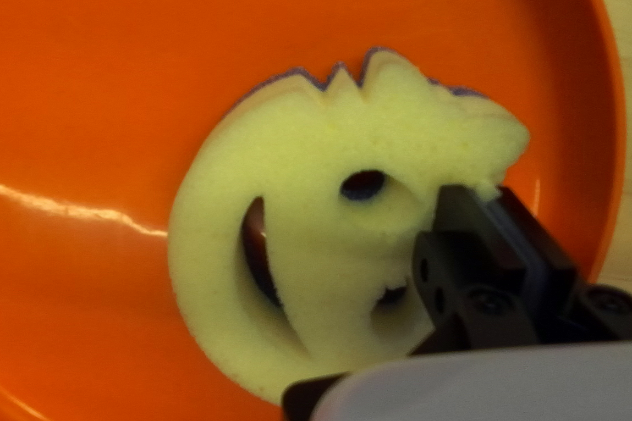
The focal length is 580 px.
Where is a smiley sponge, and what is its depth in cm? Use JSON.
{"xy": [328, 254], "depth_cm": 16.4}
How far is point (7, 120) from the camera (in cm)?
18.9
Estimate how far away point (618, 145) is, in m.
0.172
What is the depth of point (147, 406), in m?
0.229
